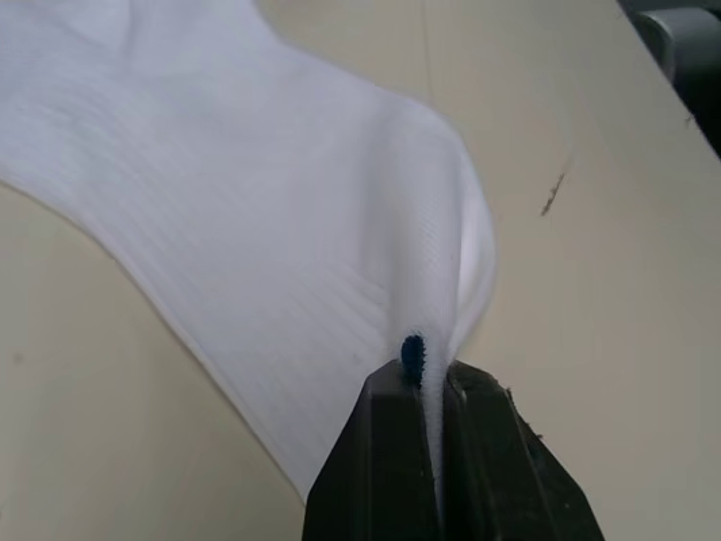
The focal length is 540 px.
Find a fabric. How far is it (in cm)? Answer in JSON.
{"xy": [295, 210], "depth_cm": 12.7}
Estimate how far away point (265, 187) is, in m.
0.132
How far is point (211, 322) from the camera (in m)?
0.117
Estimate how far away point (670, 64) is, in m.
0.309
